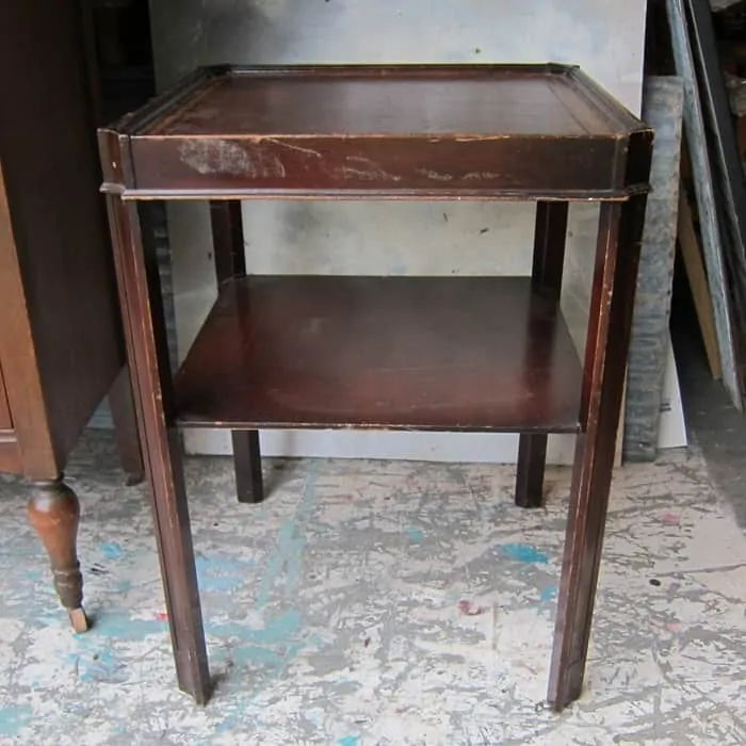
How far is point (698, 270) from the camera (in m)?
1.80
